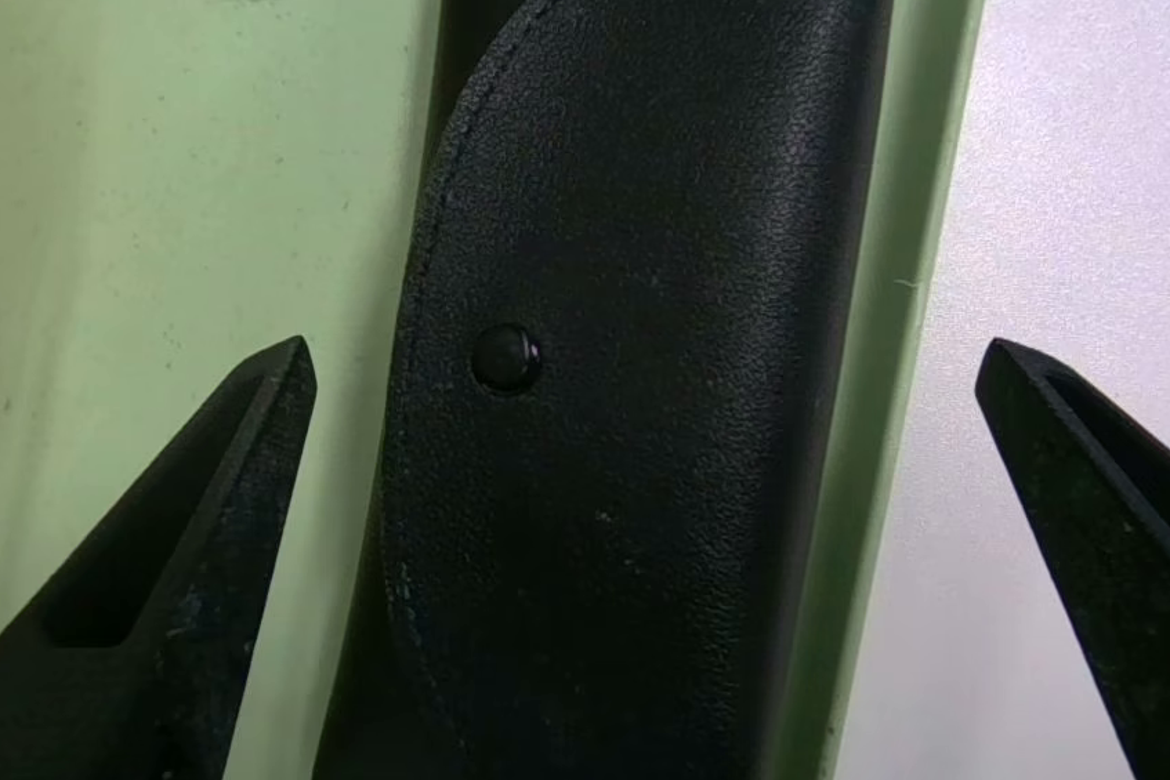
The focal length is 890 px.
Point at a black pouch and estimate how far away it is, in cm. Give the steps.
Position in the image: (550, 732)
Edges: (396, 336), (830, 405)
Size in pixels = √((830 - 396)² + (405 - 336)²) = 439 px
True size ≈ 6.3 cm
Depth = focal length × true size / size in pixels = 890 × 6.3 / 439 = 12.8 cm
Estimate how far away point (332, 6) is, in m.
0.153
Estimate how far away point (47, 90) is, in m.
0.151
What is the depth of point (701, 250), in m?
0.121
